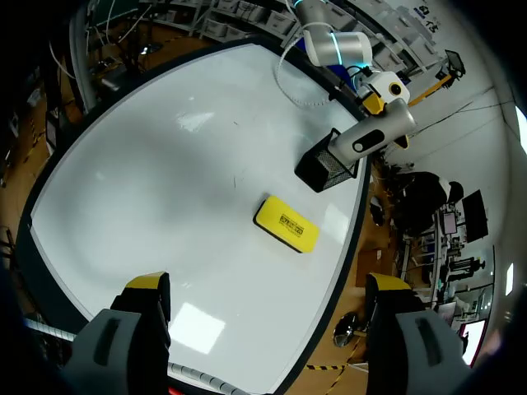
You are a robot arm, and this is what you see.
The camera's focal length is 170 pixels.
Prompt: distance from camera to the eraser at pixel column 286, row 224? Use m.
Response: Approximately 0.27 m.

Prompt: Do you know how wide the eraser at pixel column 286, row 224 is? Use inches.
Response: Approximately 2 in.

